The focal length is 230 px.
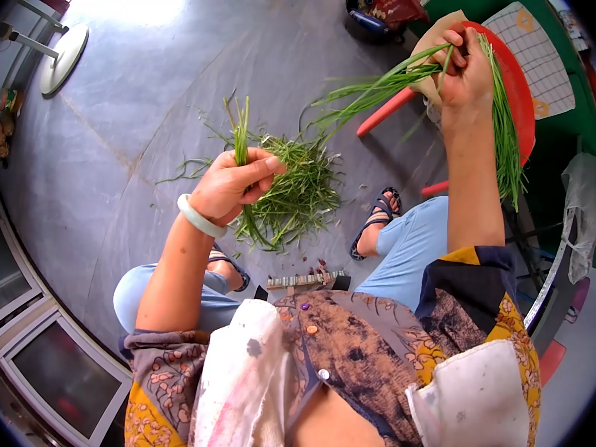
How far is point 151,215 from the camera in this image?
2.177ft

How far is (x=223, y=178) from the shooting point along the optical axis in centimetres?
24.7

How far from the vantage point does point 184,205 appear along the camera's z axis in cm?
24.8

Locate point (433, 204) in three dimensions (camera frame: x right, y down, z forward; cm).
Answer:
(23.3, -3.1, 34.3)

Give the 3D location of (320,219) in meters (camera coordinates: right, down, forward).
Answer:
(0.071, -0.013, 0.731)

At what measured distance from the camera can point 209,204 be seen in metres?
0.247

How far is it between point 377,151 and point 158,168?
0.732 m

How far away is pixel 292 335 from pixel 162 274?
0.176 metres

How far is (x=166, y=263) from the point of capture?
0.248m

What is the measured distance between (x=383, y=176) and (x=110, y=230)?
3.334 ft

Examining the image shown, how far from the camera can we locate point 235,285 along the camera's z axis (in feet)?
2.233

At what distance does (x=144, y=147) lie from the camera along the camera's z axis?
0.621 m

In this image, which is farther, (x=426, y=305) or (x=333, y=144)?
(x=333, y=144)

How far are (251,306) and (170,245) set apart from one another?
0.127m

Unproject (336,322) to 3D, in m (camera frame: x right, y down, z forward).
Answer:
(0.046, 0.115, 0.248)

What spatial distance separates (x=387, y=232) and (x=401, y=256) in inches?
5.59

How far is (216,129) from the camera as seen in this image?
63.9 cm

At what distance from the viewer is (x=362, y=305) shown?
0.282m

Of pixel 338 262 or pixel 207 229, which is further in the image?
pixel 338 262

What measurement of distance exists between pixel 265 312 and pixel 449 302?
0.223 metres
